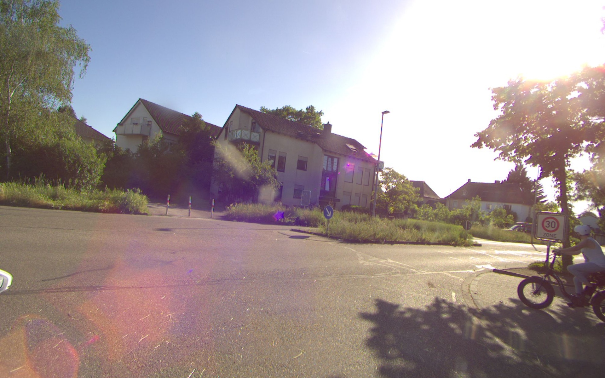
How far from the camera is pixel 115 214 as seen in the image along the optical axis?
12.9 metres

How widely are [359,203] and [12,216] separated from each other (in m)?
28.9

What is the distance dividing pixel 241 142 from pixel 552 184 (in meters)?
22.2

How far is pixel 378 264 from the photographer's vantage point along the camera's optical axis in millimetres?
8870

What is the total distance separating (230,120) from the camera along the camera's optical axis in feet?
106

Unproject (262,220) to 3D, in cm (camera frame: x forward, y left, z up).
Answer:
(1757, 237, -122)

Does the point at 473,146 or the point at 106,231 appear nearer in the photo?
the point at 106,231

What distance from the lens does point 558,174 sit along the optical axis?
1003 cm

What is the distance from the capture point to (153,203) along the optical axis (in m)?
19.1

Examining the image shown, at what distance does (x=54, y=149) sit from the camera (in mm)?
16029

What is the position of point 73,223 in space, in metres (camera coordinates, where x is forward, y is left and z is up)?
(8.94, 6.62, -0.73)

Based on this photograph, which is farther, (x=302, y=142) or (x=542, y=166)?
(x=302, y=142)

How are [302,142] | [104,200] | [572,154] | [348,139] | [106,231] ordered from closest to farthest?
[106,231], [572,154], [104,200], [302,142], [348,139]

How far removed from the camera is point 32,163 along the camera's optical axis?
51.2 feet

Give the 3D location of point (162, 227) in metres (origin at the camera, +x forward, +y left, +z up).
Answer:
(10.41, 4.74, -0.96)

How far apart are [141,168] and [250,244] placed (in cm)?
1892

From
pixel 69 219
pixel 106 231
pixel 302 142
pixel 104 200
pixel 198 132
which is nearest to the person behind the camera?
pixel 106 231

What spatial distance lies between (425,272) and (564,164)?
747 cm

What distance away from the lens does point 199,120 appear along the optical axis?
36682mm

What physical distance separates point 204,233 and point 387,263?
5818 mm

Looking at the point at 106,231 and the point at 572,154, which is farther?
the point at 572,154

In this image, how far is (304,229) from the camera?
1698 cm

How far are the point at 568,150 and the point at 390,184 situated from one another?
2385 centimetres
